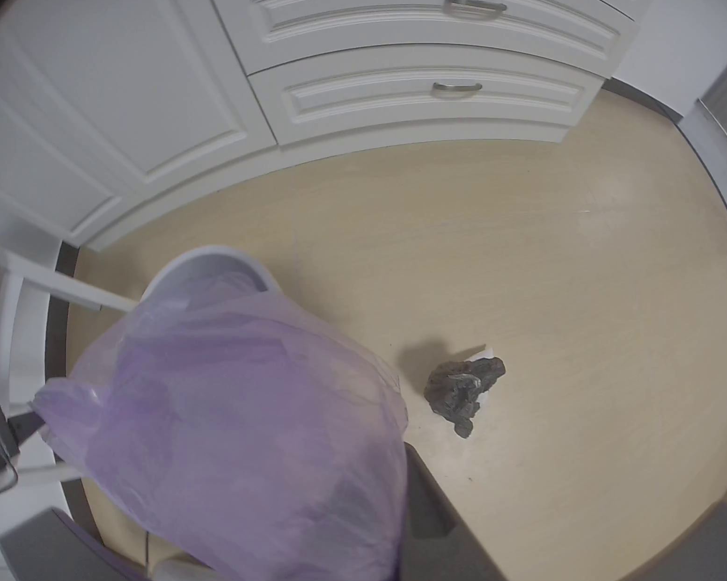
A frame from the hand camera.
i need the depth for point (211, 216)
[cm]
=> From the viewpoint of this photo, point (211, 216) is 57.5 centimeters away.
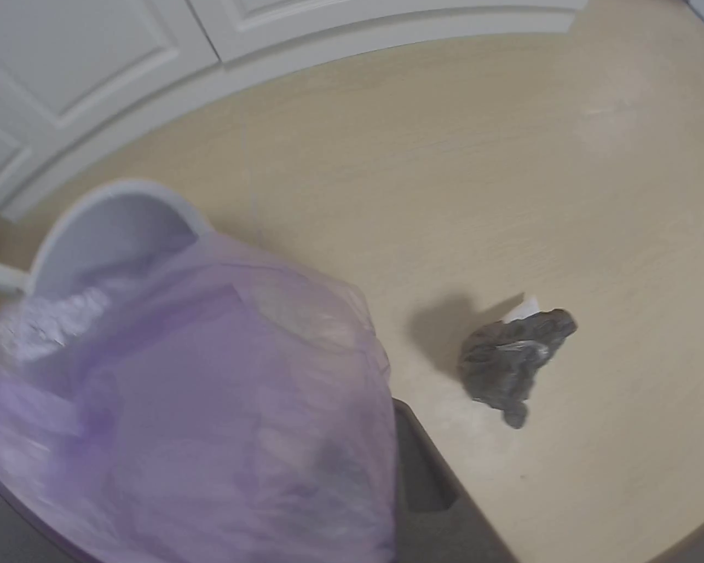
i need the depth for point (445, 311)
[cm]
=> From the viewpoint of this photo, point (445, 311) is 35.7 centimeters away.
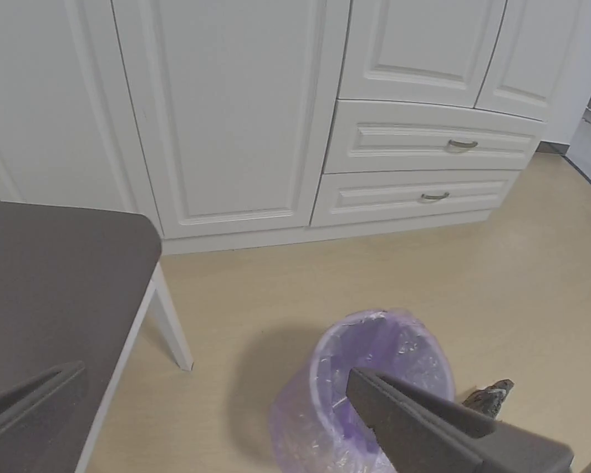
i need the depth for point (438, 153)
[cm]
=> From the viewpoint of this photo, point (438, 153) is 74.8 centimeters away.
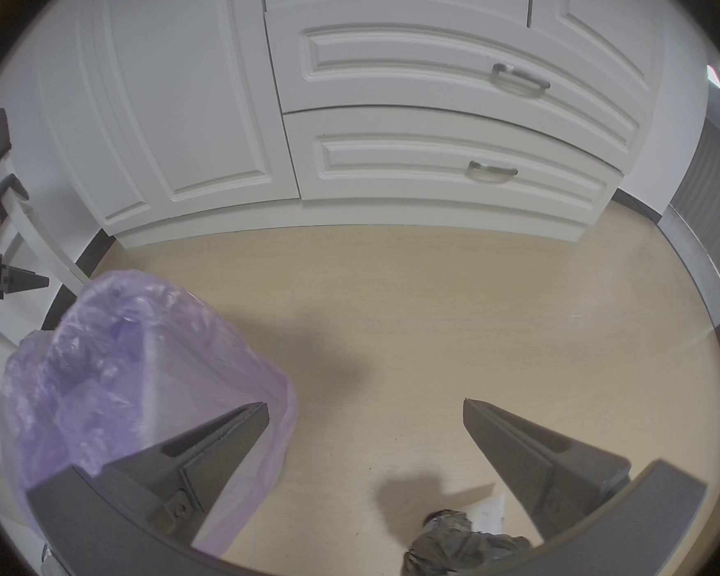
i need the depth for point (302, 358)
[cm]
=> From the viewpoint of this photo, point (302, 358) is 31.9 centimeters away.
